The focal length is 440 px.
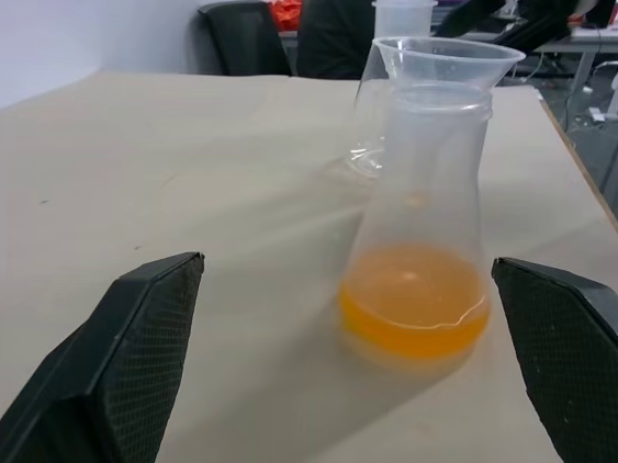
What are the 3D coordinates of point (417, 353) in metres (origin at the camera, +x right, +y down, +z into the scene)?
(0.054, 0.062, 0.215)

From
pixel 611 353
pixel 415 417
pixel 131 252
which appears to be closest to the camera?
pixel 611 353

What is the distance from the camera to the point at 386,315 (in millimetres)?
219

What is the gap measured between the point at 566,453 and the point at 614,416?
0.015 m

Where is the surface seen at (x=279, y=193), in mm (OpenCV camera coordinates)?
(-25, -32, 373)

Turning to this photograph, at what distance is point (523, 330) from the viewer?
0.288 feet

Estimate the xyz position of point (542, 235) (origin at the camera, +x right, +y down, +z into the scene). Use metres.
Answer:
(0.170, 0.003, 0.311)

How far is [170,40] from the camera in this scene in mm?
909

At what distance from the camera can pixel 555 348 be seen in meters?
0.075

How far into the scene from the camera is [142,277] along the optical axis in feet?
0.252

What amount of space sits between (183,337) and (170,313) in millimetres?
11

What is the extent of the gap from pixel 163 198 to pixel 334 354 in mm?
227

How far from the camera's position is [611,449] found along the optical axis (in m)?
0.063

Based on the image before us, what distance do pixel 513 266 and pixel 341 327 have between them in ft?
0.484

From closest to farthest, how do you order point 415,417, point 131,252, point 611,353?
1. point 611,353
2. point 415,417
3. point 131,252

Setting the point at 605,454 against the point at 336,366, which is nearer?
the point at 605,454

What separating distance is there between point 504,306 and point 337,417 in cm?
11.7

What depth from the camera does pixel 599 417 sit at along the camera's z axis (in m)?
0.064

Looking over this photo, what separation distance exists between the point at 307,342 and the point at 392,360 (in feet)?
0.146

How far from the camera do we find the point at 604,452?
0.064 meters

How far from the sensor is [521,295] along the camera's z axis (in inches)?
3.55

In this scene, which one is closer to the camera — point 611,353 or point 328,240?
point 611,353

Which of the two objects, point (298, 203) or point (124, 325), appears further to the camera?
point (298, 203)
